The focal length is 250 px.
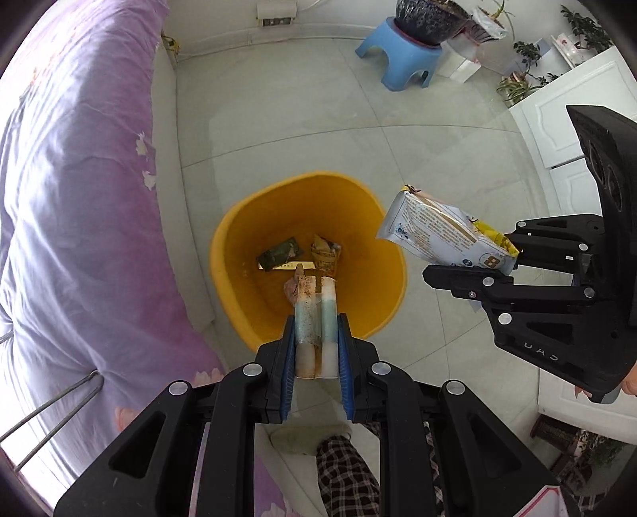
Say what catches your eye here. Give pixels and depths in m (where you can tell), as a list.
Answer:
- purple bed cover (80,198)
- crumpled brown paper (327,254): 0.460 m
- dark wrapper (278,254): 0.471 m
- blue stool (398,55)
- yellow bin (238,254)

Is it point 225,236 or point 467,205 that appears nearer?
point 225,236

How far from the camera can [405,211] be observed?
140 millimetres

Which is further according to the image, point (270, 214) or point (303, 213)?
point (303, 213)

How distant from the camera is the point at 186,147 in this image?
1.969ft

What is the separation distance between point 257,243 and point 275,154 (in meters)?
0.339

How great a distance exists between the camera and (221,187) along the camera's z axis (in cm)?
61.8

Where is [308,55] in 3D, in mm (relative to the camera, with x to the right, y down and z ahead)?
(-32, -792, 692)

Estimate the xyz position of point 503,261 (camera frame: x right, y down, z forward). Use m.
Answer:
(0.106, 0.000, 0.110)

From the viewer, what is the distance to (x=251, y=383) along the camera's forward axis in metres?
0.068

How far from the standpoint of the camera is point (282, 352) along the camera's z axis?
0.086 metres

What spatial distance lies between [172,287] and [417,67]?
97.8cm

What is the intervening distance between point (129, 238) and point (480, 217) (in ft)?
3.341

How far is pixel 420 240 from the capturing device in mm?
145

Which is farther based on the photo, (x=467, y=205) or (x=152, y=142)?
(x=467, y=205)

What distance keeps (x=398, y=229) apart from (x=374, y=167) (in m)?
0.625

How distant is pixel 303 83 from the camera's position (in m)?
0.680

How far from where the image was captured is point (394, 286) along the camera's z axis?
312 mm
